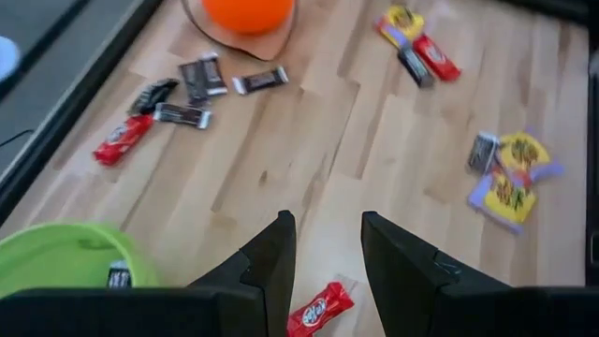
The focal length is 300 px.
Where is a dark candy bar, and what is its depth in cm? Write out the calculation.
Pixel: (271, 79)
Opposite edges: (235, 87), (286, 74)
Apparent size = √((286 − 235)² + (87 − 74)²) = 53 px
Physical size ≈ 8.0 cm
Distance = focal length × physical size / apparent size = 300 × 8.0 / 53 = 45.3 cm
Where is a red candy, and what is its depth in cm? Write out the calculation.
Pixel: (129, 131)
Opposite edges: (99, 161), (145, 115)
Apparent size = √((145 − 99)² + (161 − 115)²) = 65 px
Physical size ≈ 8.6 cm
Distance = focal length × physical size / apparent size = 300 × 8.6 / 65 = 39.7 cm
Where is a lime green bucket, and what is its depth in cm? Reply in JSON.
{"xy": [61, 256], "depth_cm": 31.2}
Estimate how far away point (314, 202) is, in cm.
40.9
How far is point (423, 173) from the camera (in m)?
0.434
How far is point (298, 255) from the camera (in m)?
0.385
